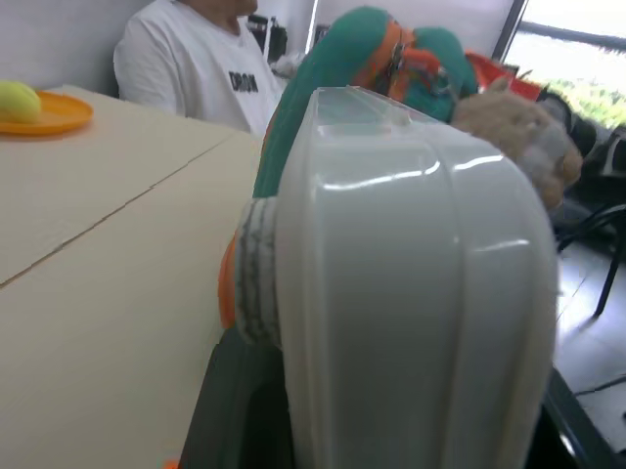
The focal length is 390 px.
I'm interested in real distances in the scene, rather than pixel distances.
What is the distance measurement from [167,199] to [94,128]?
8.25 inches

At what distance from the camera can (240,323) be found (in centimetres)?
6.2

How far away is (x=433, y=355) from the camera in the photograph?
55mm

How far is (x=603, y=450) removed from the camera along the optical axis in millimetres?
59

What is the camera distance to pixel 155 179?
1.539ft

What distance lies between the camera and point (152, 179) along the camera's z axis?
18.41 inches

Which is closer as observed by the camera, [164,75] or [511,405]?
[511,405]

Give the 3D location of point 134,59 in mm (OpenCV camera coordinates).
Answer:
(-384, -382, 820)

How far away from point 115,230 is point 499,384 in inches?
15.25

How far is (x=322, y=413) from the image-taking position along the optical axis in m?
0.057

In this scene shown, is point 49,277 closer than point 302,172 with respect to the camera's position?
No

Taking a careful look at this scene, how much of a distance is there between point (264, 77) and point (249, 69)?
49mm

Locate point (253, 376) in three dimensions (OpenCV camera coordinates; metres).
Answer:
(-0.010, 0.024, 0.065)

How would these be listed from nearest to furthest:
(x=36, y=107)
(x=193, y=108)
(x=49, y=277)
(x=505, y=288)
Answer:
1. (x=505, y=288)
2. (x=49, y=277)
3. (x=36, y=107)
4. (x=193, y=108)

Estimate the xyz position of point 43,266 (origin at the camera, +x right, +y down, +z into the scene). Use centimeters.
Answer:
(-22.3, 2.5, 31.5)

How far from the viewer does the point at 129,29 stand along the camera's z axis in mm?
838

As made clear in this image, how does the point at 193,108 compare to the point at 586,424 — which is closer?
the point at 586,424

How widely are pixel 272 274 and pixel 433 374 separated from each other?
0.028 meters

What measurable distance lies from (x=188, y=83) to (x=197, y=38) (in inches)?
5.94

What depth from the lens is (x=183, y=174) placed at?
0.497 meters

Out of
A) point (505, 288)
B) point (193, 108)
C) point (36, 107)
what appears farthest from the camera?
point (193, 108)

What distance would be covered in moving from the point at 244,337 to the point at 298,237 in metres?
0.020

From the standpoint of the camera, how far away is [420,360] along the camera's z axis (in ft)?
0.179
